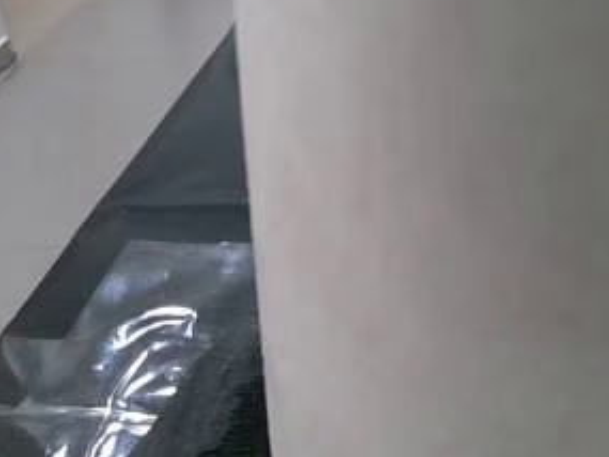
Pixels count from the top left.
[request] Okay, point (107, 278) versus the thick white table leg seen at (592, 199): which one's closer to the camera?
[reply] thick white table leg seen at (592, 199)
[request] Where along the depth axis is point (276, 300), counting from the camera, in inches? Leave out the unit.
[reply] 2.2
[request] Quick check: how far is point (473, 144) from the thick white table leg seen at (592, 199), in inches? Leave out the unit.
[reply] 0.3
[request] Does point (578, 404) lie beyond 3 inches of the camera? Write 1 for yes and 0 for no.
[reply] 0
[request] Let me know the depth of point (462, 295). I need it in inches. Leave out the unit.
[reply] 2.0
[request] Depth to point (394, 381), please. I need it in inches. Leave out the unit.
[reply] 2.0
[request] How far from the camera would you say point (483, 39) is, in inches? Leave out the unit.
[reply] 1.9
